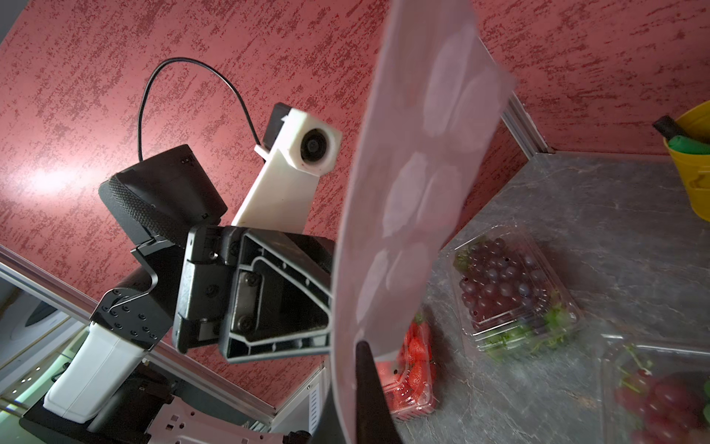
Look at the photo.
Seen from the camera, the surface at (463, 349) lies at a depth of 449 millimeters.
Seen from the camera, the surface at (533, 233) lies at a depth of 491 millimeters.
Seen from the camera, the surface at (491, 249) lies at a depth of 441 millimeters.
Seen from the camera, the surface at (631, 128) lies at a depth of 430 millimeters.
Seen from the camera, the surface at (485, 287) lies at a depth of 407 millimeters.
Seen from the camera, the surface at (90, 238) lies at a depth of 565 millimeters.
